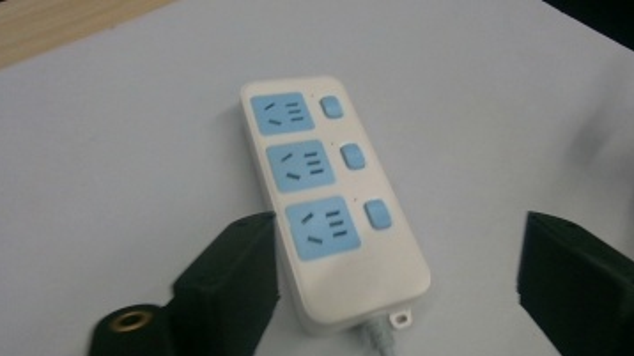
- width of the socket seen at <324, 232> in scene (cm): 3.3
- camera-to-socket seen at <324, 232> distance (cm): 20.7
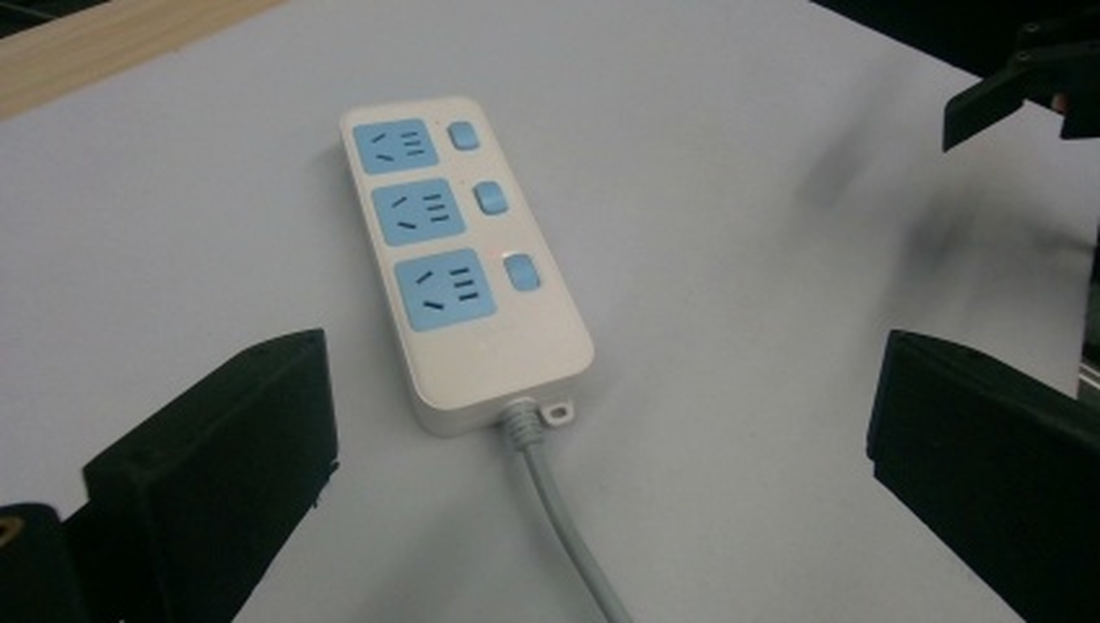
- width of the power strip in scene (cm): 6.9
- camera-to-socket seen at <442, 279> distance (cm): 22.8
